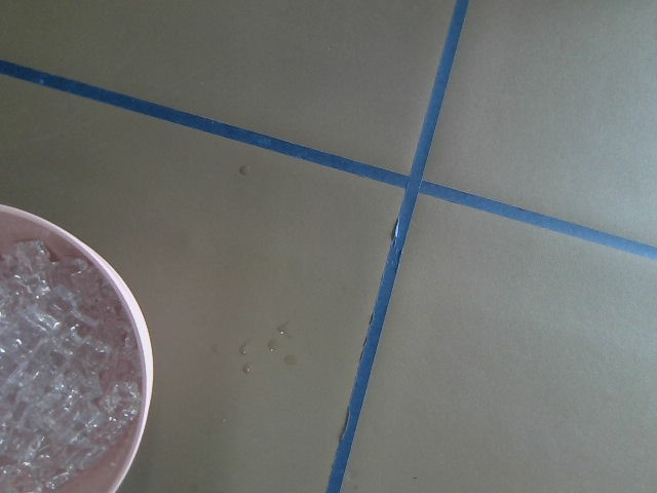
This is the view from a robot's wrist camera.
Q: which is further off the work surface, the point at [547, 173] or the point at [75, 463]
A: The point at [75, 463]
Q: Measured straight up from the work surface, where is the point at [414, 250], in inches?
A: About 0.0in
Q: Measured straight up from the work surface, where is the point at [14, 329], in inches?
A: About 1.9in
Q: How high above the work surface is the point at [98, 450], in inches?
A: About 2.0in
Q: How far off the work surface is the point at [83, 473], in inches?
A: About 1.9in
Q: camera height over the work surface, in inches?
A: About 14.4in
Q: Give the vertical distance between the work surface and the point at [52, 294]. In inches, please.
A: About 1.6in
